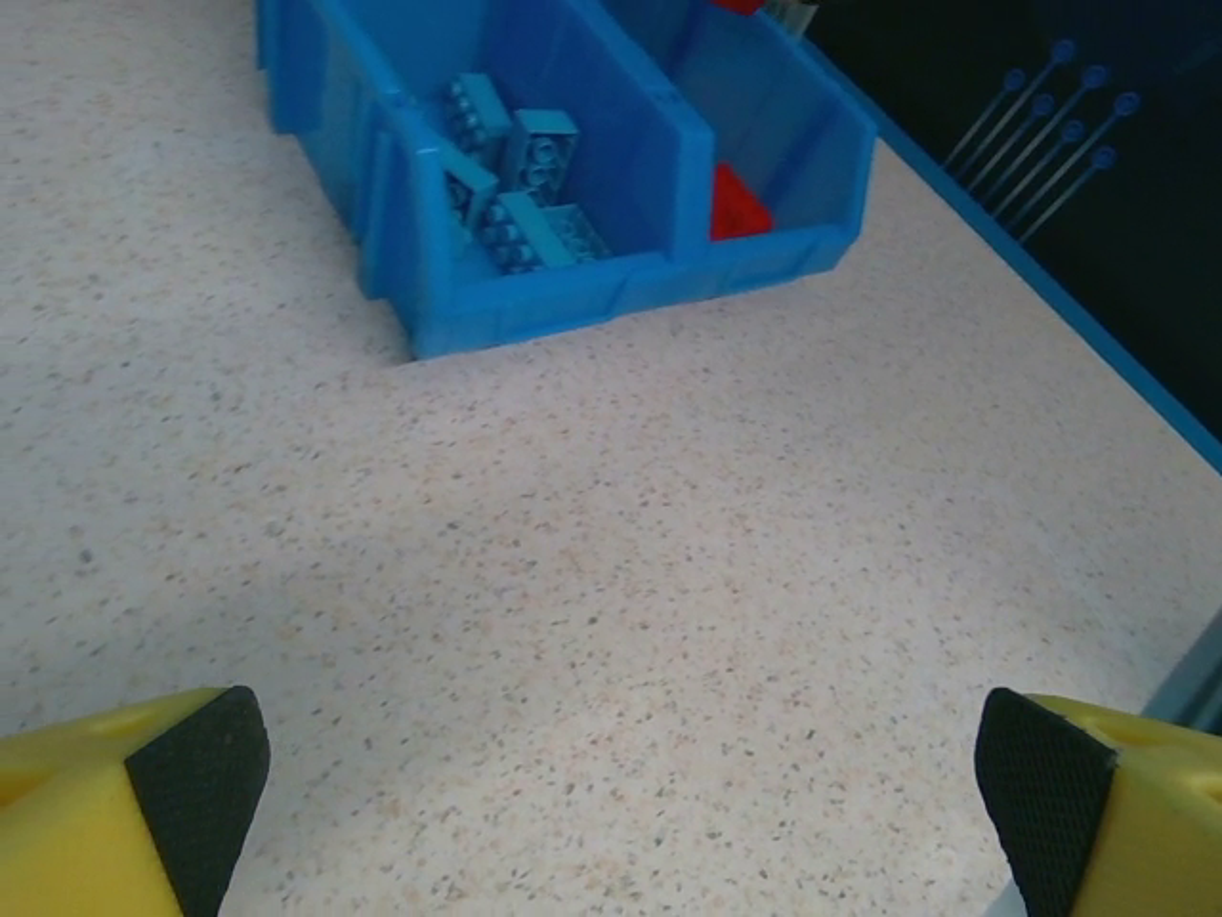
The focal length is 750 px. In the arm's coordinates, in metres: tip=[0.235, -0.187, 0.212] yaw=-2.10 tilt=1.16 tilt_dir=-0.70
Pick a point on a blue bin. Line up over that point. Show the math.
Blue bin: pixel (652, 144)
Going straight down, the gripper lands at: (404, 906)
Offset right in the picture ≈ 0.053 m
Offset up in the picture ≈ 0.335 m
Picture right, in the arm's axes = (cos(yaw), sin(yaw)) = (cos(-2.10), sin(-2.10)) = (-0.505, -0.863)
Picture up, in the arm's axes = (-sin(yaw), cos(yaw)) = (0.863, -0.505)
Move = offset right × picture right + offset up × picture up = 0.053 × (-0.505, -0.863) + 0.335 × (0.863, -0.505) = (0.262, -0.215) m
Goal = tip + move = (0.235, -0.187) + (0.262, -0.215) = (0.497, -0.402) m
Distance to move = √(0.262² + (-0.215)²) = 0.339 m
Lined up already (within 0.02 m)? 0.339 ≥ 0.02, so no
